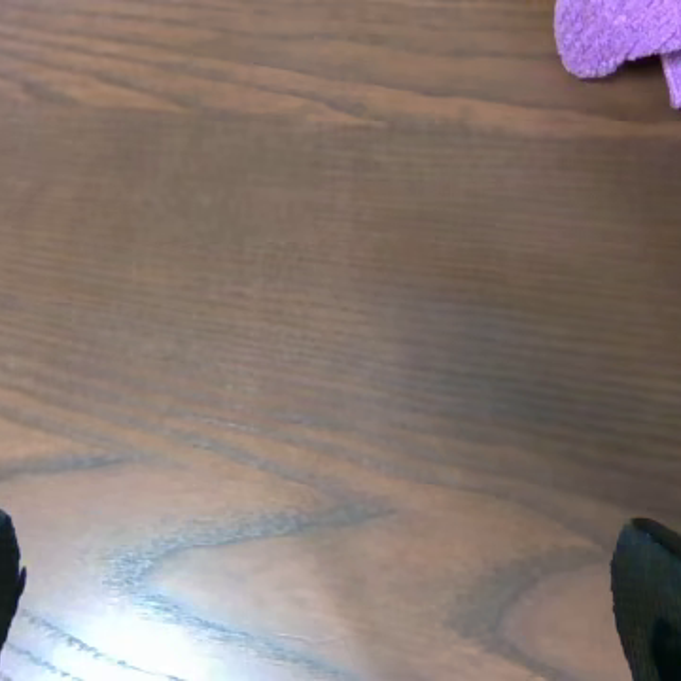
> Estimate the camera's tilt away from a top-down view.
19°
